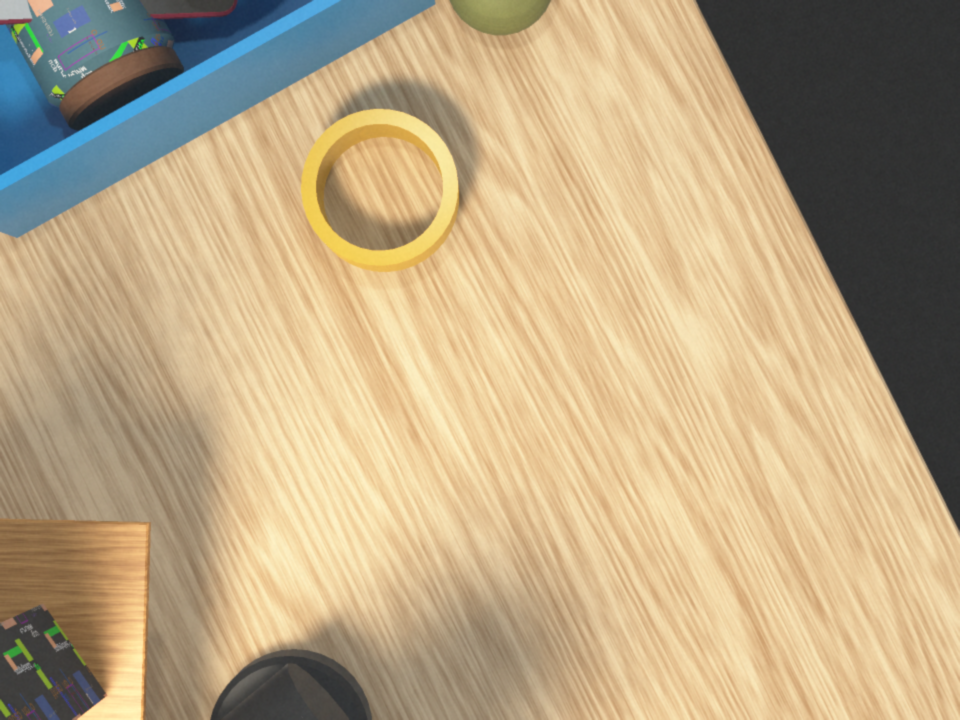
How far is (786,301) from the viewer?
39.76 inches

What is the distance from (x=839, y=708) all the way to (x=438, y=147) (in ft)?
1.394

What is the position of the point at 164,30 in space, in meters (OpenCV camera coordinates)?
(-0.187, -0.195, 0.957)

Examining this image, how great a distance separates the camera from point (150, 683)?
1.004m

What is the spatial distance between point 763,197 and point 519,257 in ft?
0.516

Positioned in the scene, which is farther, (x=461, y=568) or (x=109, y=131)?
(x=461, y=568)

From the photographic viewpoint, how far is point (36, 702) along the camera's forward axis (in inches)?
28.67

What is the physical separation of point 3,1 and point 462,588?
0.443 meters

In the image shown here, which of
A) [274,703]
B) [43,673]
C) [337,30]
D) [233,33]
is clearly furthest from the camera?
[233,33]

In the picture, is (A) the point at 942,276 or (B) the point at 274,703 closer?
(B) the point at 274,703

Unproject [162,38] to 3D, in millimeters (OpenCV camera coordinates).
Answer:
(-187, -190, 954)

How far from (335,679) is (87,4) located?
421 millimetres

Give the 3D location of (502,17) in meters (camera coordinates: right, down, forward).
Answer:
(0.013, -0.204, 0.962)

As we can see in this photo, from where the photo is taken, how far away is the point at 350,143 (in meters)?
1.001

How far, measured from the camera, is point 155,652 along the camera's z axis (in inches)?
39.53

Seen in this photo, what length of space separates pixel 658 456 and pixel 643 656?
124mm

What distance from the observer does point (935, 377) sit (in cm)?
172.0

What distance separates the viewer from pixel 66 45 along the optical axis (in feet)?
3.048

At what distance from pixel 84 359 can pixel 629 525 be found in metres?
0.355

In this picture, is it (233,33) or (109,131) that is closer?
(109,131)

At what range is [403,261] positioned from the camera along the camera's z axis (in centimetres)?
96.2

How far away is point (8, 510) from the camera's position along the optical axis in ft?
3.302

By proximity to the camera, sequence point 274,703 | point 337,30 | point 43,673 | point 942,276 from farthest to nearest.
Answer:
point 942,276
point 337,30
point 274,703
point 43,673
